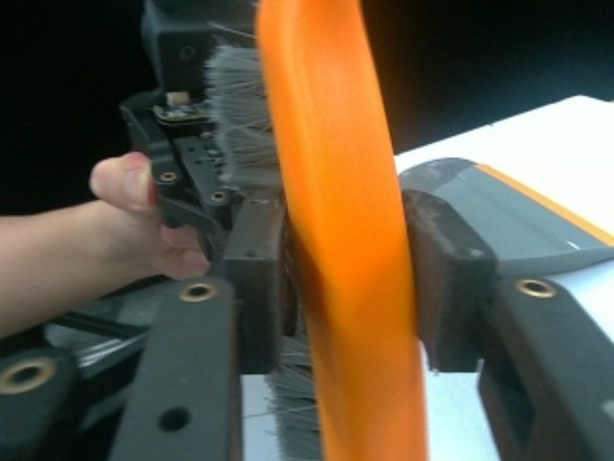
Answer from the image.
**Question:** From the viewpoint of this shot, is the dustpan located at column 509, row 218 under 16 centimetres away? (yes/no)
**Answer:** no

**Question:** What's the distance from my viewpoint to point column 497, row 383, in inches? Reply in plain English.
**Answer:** The range from the camera to point column 497, row 383 is 3 inches.

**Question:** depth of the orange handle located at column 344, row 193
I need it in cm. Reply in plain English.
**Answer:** From the viewpoint of this photo, the orange handle located at column 344, row 193 is 8 centimetres away.

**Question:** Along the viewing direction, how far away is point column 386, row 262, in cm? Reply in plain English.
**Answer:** The camera is separated from point column 386, row 262 by 9 centimetres.

